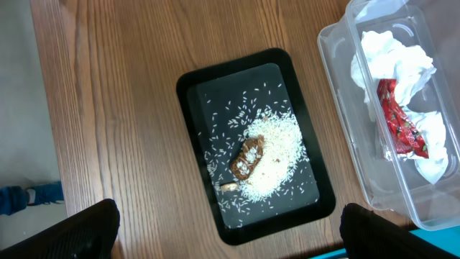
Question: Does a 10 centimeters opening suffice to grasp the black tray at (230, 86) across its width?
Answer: nope

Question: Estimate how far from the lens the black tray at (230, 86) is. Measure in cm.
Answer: approx. 40 centimeters

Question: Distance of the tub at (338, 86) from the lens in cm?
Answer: approx. 40 centimeters

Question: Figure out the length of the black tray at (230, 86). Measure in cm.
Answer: approx. 29 centimeters

